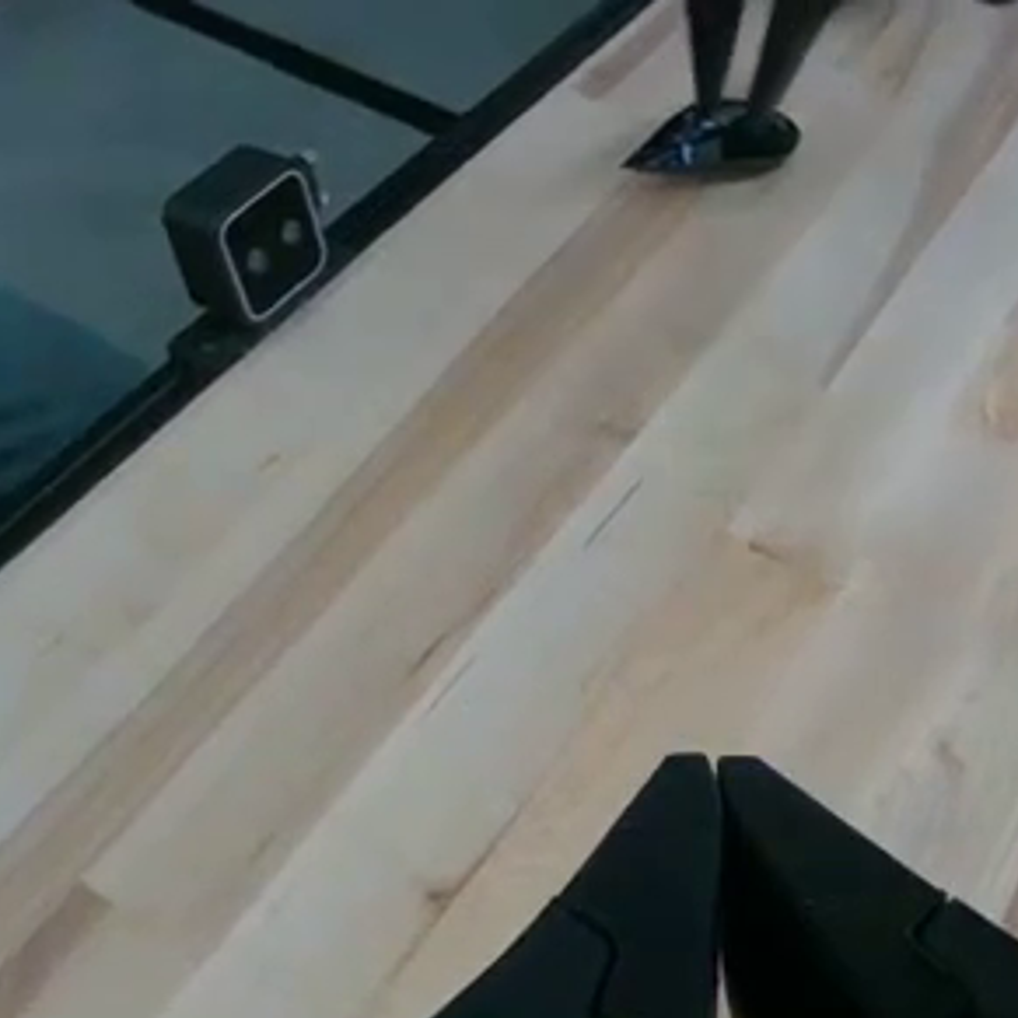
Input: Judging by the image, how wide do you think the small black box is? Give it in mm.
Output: 52 mm
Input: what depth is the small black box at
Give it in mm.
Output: 384 mm
